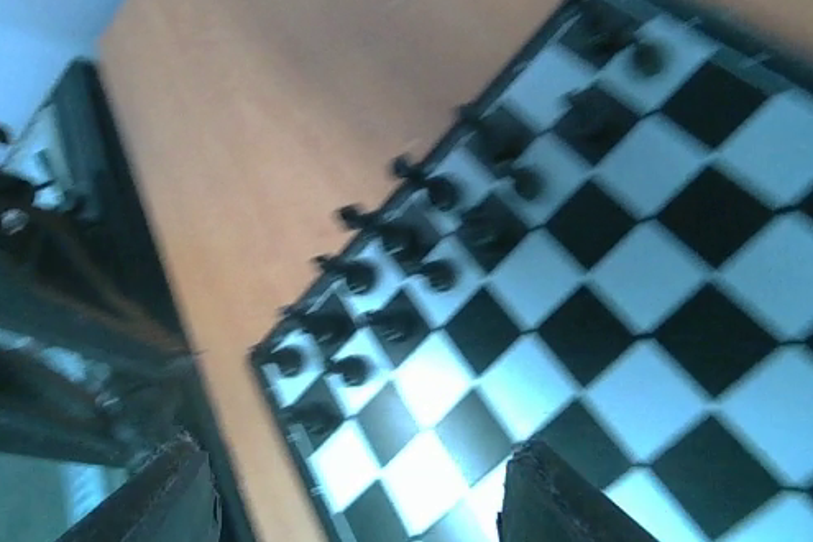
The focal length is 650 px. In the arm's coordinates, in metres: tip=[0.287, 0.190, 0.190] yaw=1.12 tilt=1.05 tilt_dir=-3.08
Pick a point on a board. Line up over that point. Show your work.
Board: at (621, 273)
Going straight down, the gripper lands at: (687, 506)
Gap right in the picture ≈ -0.008 m
Gap up in the picture ≈ 0.084 m
Picture right, in the arm's axes = (cos(yaw), sin(yaw)) = (cos(1.12), sin(1.12)) = (0.436, 0.900)
Picture up, in the arm's axes = (-sin(yaw), cos(yaw)) = (-0.900, 0.436)
Move = gap right × picture right + gap up × picture up = -0.008 × (0.436, 0.900) + 0.084 × (-0.900, 0.436) = (-0.079, 0.029) m
Goal = tip + move = (0.287, 0.190) + (-0.079, 0.029) = (0.208, 0.219) m
Length of the move = √((-0.079)² + 0.029²) = 0.084 m
Already lined up (within 0.02 m)? 0.084 ≥ 0.02, so no
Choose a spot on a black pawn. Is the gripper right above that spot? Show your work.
Black pawn: at (439, 188)
Going straight down, the gripper lands at: (687, 506)
Gap right in the picture ≈ -0.081 m
Gap up in the picture ≈ 0.142 m
Picture right, in the arm's axes = (cos(yaw), sin(yaw)) = (cos(1.12), sin(1.12)) = (0.436, 0.900)
Picture up, in the arm's axes = (-sin(yaw), cos(yaw)) = (-0.900, 0.436)
Move = gap right × picture right + gap up × picture up = -0.081 × (0.436, 0.900) + 0.142 × (-0.900, 0.436) = (-0.163, -0.011) m
Goal = tip + move = (0.287, 0.190) + (-0.163, -0.011) = (0.124, 0.179) m
Length of the move = √((-0.163)² + (-0.011)²) = 0.163 m
Lined up (within 0.02 m)? 0.163 ≥ 0.02, so no
